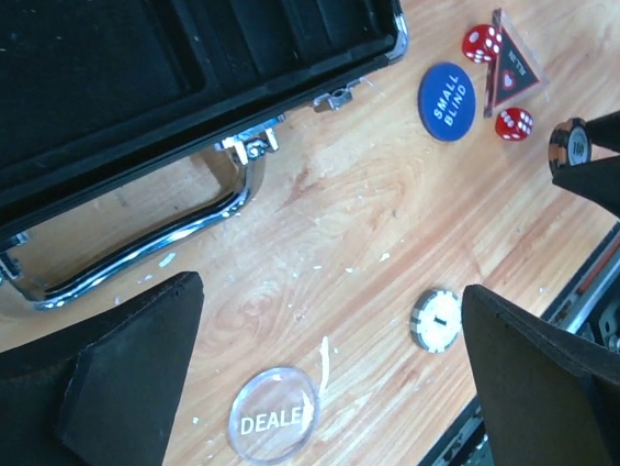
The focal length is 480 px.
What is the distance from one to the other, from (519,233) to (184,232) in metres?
0.248

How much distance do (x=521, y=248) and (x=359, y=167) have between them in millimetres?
163

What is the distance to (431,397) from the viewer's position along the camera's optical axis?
0.311 m

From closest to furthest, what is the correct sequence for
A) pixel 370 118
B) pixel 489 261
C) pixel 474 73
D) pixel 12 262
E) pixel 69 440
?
1. pixel 69 440
2. pixel 12 262
3. pixel 370 118
4. pixel 474 73
5. pixel 489 261

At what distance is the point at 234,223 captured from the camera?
0.748 feet

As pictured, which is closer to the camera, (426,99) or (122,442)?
(122,442)

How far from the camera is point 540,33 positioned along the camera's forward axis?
13.12 inches

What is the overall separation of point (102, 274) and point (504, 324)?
0.507 feet

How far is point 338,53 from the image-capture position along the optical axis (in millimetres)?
205

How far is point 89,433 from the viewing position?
0.275ft

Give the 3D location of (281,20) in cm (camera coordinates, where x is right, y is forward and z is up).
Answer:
(-1.3, 21.3, 9.6)

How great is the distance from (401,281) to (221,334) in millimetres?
115

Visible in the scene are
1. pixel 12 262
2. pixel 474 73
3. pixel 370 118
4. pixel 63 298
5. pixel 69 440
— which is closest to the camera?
pixel 69 440

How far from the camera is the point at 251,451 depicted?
0.794 ft

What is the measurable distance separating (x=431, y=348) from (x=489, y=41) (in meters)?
0.194

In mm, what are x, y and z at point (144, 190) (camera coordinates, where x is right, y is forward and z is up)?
(-71, 205, 18)

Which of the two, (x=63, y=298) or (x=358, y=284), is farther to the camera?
(x=358, y=284)

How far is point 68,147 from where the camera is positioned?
167 millimetres

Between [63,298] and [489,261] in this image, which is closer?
[63,298]

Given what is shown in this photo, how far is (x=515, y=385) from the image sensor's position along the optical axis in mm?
101

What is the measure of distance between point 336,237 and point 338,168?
37mm

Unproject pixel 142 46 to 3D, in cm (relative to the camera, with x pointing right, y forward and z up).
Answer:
(-6.7, 19.2, 7.5)

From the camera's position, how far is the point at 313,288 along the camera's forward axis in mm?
255
